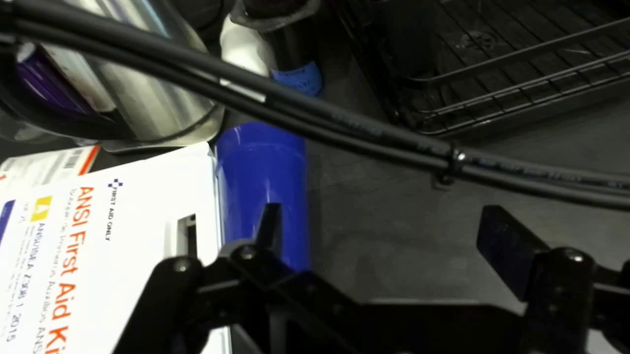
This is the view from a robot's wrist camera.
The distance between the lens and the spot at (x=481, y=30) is 437 mm.
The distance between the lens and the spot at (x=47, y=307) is 262 mm.
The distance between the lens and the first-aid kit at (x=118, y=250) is 288 mm.
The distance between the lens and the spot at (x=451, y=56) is 419 mm.
